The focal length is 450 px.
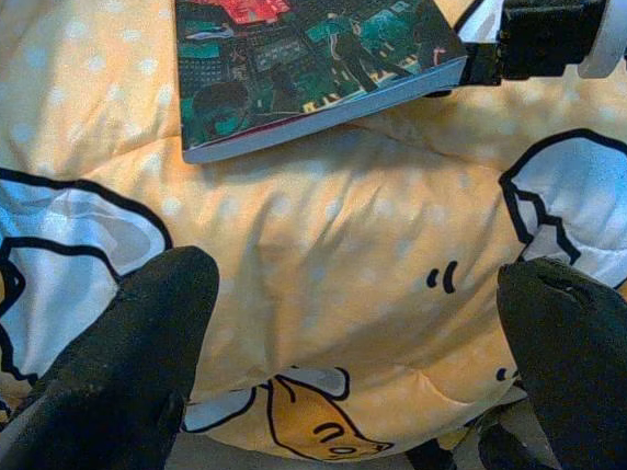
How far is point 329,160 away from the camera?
0.248 meters

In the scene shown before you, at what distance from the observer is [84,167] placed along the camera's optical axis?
0.792 ft

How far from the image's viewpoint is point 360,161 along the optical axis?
25.0cm

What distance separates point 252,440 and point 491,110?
1.344ft

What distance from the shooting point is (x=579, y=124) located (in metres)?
0.264

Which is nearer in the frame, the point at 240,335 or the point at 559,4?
the point at 559,4

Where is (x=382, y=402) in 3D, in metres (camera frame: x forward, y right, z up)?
(0.403, 0.062, -0.152)

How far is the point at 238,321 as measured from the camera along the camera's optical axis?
274 millimetres

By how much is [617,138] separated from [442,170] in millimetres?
111

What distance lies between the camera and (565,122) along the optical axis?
10.38 inches

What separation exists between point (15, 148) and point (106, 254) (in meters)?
0.072

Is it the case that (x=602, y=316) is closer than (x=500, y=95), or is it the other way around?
(x=602, y=316)

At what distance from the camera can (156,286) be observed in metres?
0.079

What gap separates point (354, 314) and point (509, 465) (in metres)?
0.300

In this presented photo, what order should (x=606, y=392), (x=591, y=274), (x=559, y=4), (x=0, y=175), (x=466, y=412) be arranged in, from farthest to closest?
(x=466, y=412) → (x=591, y=274) → (x=0, y=175) → (x=559, y=4) → (x=606, y=392)

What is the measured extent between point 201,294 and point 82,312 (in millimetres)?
200

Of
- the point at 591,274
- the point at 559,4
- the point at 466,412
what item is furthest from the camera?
the point at 466,412

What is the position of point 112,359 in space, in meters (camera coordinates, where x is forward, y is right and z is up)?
(0.062, -0.028, -0.017)

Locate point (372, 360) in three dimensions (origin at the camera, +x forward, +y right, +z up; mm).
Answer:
(363, 48, -103)

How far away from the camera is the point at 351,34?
23.4cm

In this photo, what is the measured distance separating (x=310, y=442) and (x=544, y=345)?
0.435m

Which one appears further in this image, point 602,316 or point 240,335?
point 240,335

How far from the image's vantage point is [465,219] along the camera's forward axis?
0.828 feet
